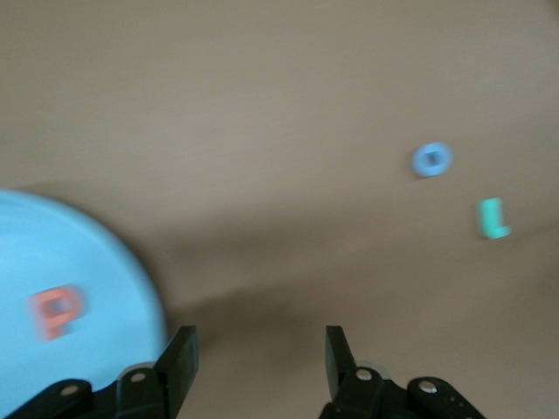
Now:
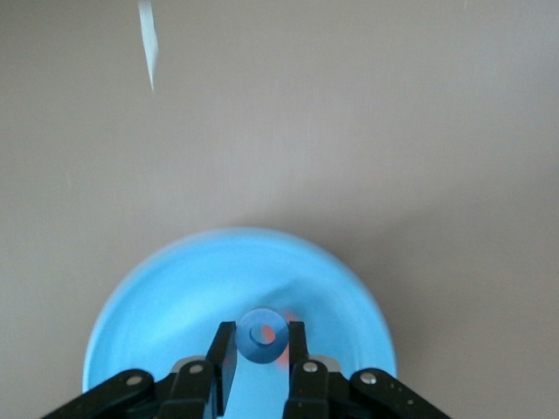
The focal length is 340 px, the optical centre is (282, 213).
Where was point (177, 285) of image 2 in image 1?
out of view
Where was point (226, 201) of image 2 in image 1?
[30, 157]
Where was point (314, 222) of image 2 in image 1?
[124, 197]
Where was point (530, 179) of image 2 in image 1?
[354, 197]
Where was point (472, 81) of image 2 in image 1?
[317, 89]
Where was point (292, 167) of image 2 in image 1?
[111, 135]
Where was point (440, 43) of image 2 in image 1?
[293, 43]
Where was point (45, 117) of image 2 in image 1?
out of view
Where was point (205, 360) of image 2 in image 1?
on the gripper
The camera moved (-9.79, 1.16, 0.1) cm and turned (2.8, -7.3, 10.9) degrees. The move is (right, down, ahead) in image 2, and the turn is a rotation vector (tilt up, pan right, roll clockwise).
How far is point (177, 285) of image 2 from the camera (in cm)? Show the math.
Match in image 1: out of view, so can't triangulate
Estimated depth ≈ 22.3 cm
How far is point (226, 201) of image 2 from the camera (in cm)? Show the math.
Match in image 1: (30, 157)
Lens distortion: small
Corrected for the turn = (30, 157) rotated by (-2.8, 7.3, -10.9) degrees = (88, 218)
Disparity in x = 88 − 226 = -138 px
Pixels from centre = 88 − 282 = -194 px
Depth = (focal length × move right − pixels from centre × move ahead) / disparity = (340 × (-9.79) − (-194) × 0.1) / (-138) = (-3328.6 − (-19.4)) / (-138) = -3309.2 / (-138) = 24.0 cm
